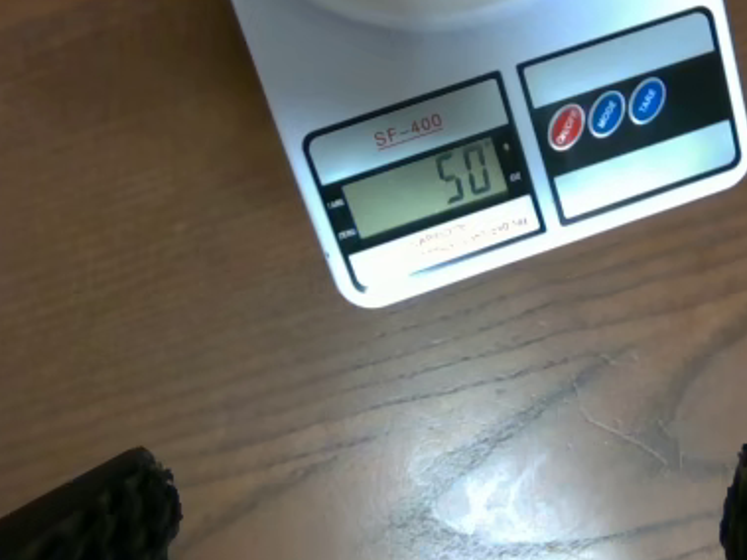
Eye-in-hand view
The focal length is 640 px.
| gripper-frame up/down to the scale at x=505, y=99 (cm; positive means up) | 3 |
| tool tip to the display (cm) | 13 |
| the scale L/R of the jaws | right |
